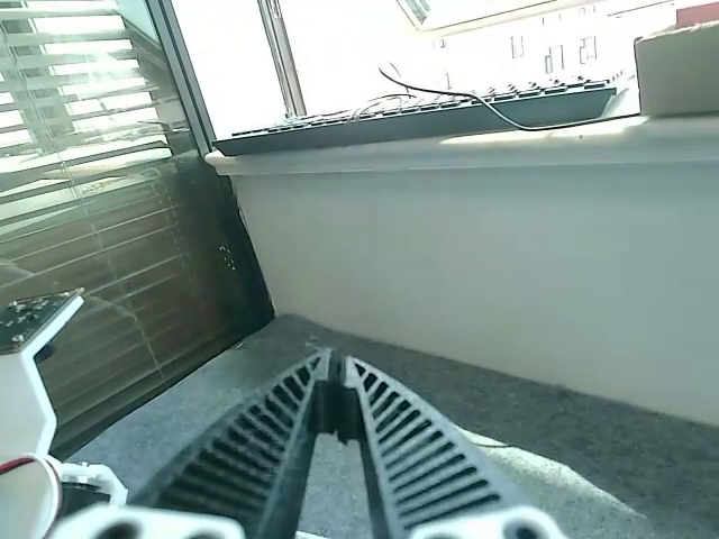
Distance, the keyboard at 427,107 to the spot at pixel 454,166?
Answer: 56 mm
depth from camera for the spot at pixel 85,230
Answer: 686 mm
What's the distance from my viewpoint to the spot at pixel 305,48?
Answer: 916 mm
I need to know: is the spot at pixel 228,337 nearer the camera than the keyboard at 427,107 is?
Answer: no
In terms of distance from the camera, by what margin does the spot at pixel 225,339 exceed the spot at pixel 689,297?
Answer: 450 mm
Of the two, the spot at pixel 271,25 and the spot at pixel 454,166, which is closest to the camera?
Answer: the spot at pixel 454,166
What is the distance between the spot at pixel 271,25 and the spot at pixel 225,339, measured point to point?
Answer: 547 mm
